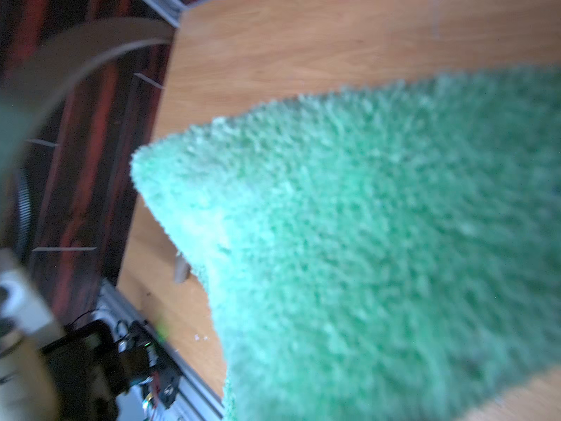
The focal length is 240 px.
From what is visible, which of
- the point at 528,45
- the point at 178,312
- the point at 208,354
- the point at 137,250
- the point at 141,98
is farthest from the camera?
the point at 141,98

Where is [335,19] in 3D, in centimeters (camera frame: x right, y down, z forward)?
(8.2, -26.7, 34.6)

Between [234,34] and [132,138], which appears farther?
[132,138]

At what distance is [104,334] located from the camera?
0.619ft

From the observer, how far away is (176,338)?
0.48 metres

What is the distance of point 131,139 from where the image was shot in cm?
69.4

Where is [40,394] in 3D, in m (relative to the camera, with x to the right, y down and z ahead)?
(-0.142, 0.102, 0.152)

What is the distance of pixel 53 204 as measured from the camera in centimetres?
60.3

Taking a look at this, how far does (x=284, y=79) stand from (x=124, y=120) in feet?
1.69

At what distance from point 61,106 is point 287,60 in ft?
1.79

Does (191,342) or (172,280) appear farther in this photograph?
(172,280)

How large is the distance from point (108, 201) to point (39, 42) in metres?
0.34

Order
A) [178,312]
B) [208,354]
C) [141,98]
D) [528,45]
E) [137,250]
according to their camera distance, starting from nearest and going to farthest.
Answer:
[528,45] → [208,354] → [178,312] → [137,250] → [141,98]

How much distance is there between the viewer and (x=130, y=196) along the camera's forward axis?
726mm

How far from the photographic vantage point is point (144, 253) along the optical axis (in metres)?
0.60

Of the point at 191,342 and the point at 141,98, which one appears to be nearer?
the point at 191,342

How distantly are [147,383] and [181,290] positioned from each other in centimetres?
18.2

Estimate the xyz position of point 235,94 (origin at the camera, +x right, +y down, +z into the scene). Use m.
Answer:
(-0.087, -0.212, 0.467)

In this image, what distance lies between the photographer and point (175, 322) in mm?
488

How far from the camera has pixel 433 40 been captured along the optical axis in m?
0.26

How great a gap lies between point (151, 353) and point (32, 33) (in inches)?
26.03

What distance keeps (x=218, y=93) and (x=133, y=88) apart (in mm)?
333

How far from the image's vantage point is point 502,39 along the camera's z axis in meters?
0.22
